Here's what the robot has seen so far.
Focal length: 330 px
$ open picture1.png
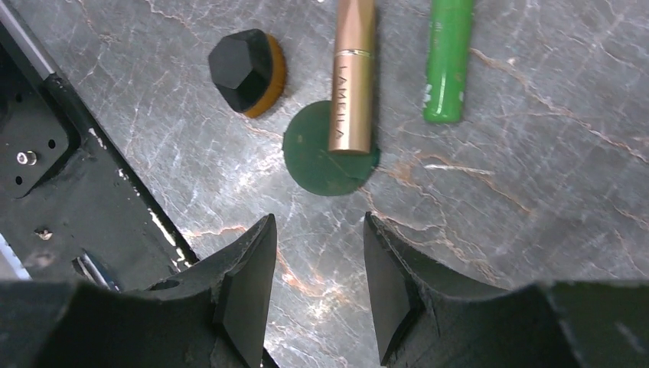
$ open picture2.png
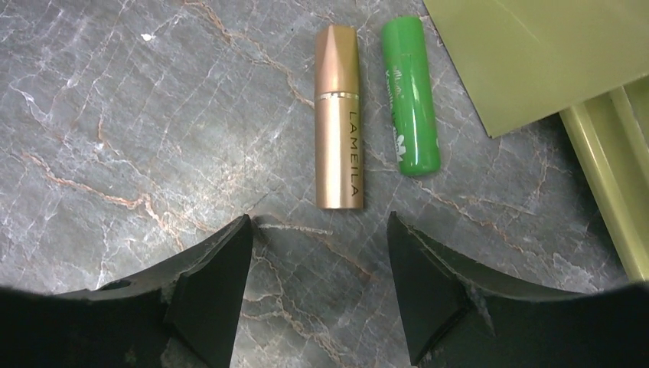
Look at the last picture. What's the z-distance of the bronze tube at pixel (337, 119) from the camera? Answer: around 140 mm
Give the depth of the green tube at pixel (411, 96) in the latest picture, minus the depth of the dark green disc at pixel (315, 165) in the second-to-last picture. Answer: -42 mm
